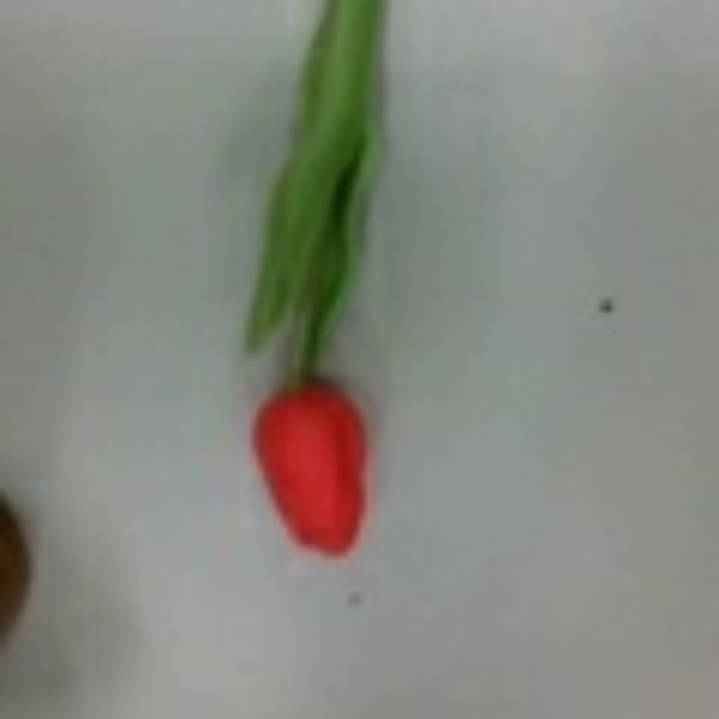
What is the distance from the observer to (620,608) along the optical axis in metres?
0.290

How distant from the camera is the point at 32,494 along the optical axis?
10.87 inches

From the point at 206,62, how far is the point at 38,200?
58 millimetres

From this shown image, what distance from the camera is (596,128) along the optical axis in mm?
234

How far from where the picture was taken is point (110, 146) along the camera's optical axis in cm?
23.7

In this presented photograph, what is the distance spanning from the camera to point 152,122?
0.234 meters

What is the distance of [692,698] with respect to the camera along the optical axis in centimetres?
30.4

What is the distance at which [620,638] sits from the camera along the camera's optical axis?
295mm

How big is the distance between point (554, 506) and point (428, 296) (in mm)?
77

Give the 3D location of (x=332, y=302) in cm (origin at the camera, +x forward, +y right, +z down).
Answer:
(24.4, -1.5, -2.3)

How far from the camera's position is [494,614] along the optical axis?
0.292 metres

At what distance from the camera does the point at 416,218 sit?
0.243 meters

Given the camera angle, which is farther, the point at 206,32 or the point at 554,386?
the point at 554,386

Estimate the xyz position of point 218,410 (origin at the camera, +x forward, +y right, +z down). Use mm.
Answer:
(265, -50, 7)

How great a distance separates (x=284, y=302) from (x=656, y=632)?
6.51 inches

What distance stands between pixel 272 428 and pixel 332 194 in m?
0.064

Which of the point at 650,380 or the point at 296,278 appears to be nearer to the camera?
the point at 296,278

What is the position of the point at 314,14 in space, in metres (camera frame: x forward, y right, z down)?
(0.224, -0.018, -0.091)

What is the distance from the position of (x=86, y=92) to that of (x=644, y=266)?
0.499 feet

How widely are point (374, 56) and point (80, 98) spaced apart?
7.5cm
